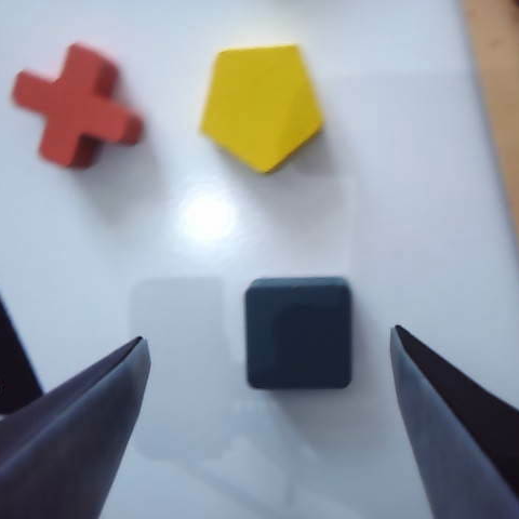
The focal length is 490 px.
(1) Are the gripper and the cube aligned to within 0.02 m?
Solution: yes
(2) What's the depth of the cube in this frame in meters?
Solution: roughly 0.148 m
